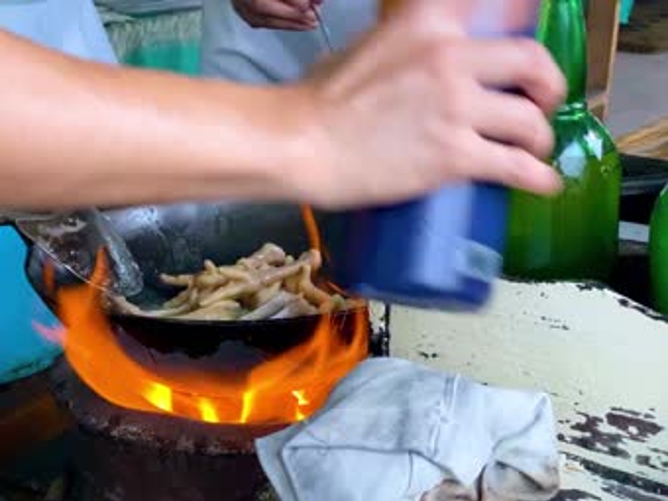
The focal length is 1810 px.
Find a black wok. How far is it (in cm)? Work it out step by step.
Location: (185, 254)
Opposite edges: (28, 262), (386, 313)
Size in pixels = sqrt((386 - 28)^2 + (313 - 262)^2) = 362 px
Actual size: about 35.9 cm
Distance = focal length * actual size / size in pixels = 1810 * 35.9 / 362 = 179.5 cm
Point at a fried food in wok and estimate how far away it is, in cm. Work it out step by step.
Location: (248, 289)
Opposite edges: (114, 301), (360, 301)
Size in pixels = 360 - 114 = 246 px
Actual size: about 23.6 cm
Distance = focal length * actual size / size in pixels = 1810 * 23.6 / 246 = 173.6 cm
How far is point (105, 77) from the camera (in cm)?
108.1
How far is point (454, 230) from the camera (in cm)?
120.2
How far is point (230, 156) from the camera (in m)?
1.086
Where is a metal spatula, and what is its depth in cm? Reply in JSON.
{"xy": [36, 228], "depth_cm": 163.2}
